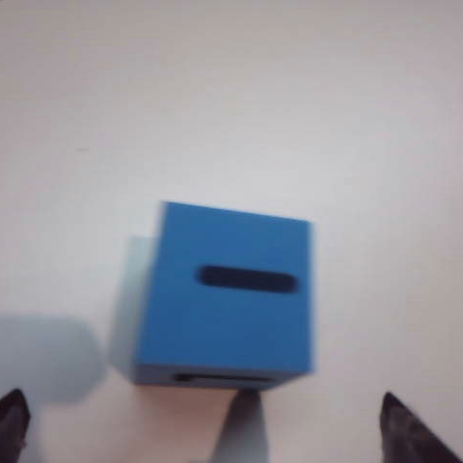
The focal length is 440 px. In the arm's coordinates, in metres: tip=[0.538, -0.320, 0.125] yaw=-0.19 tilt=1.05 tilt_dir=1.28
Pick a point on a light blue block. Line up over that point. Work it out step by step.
Light blue block: pixel (226, 294)
Spot straight below the gripper: (181, 440)
Error right in the image ≈ 0.007 m
Error up in the image ≈ 0.034 m
Image right, in the arm's axes = (cos(yaw), sin(yaw)) = (cos(-0.19), sin(-0.19)) = (0.982, -0.189)
Image up, in the arm's axes = (-sin(yaw), cos(yaw)) = (0.189, 0.982)
Move = error right × image right + error up × image up = 0.007 × (0.982, -0.189) + 0.034 × (0.189, 0.982) = (0.013, 0.032) m
Goal = tip + move = (0.538, -0.320) + (0.013, 0.032) = (0.551, -0.288) m
Distance to move = √(0.013² + 0.032²) = 0.035 m
Lined up to begin with (within 0.02 m)? 0.035 ≥ 0.02, so no
